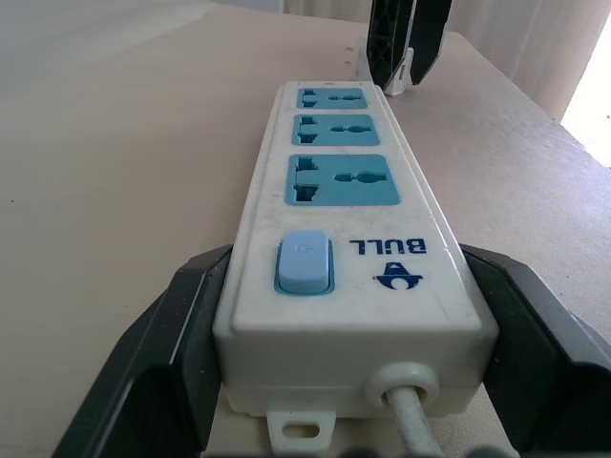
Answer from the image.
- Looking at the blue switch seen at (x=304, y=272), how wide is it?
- 1.1 cm
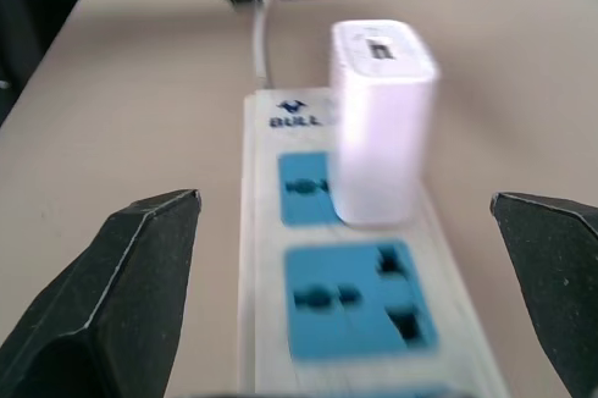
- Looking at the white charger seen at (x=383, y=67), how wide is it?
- 2.6 cm
